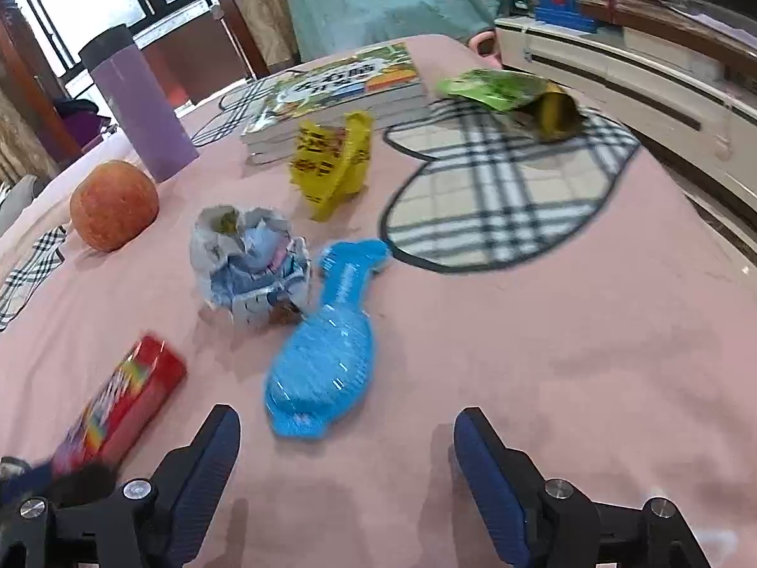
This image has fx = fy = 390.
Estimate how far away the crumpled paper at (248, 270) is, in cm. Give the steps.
True span ≈ 5.1 cm
Opposite edges: (244, 323), (254, 208)
Span in the image = √((254 - 244)² + (323 - 208)²) = 115 px
Distance = focal length × true span / span in the image = 390 × 5.1 / 115 = 17.3 cm
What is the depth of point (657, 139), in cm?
75.4
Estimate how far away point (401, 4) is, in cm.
112.7
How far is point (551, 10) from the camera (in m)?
0.909
